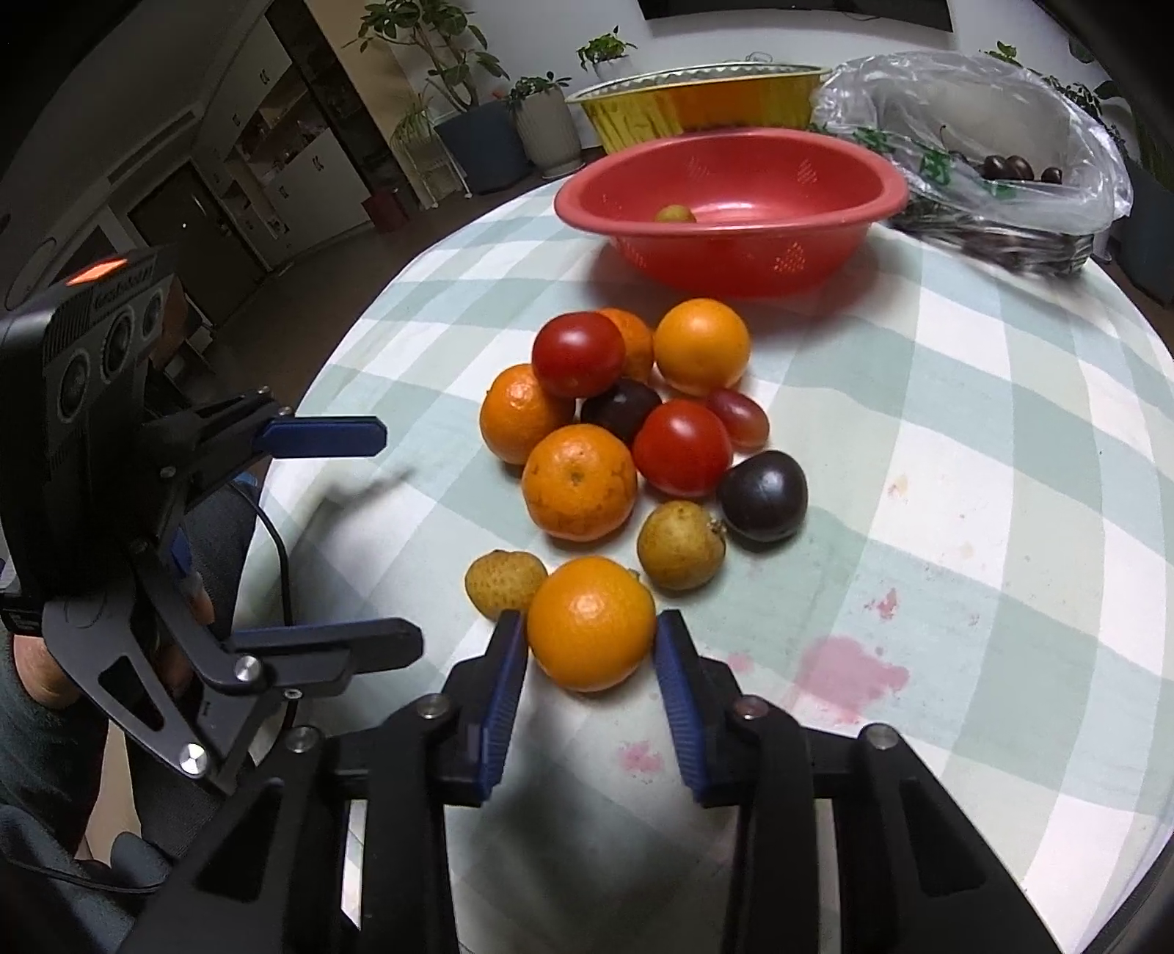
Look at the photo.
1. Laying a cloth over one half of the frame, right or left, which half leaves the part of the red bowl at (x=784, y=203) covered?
right
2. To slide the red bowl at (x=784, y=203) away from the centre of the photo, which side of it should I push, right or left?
left
